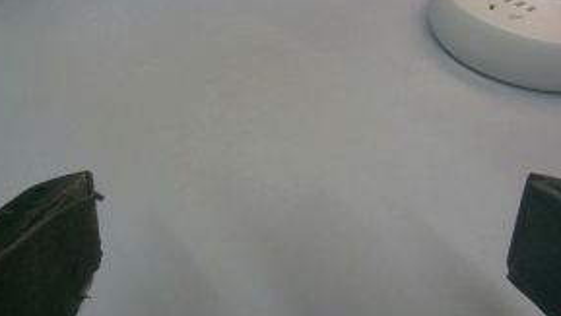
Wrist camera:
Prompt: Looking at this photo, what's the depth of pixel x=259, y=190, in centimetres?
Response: It's about 17.3 centimetres away.

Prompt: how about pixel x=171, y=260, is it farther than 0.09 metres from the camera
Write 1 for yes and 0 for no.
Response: 1

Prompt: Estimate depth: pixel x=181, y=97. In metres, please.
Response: 0.213 metres, roughly.

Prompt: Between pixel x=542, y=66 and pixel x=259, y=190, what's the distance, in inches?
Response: ~6.0 inches

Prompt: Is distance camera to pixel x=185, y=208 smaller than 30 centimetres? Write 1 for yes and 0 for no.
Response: 1

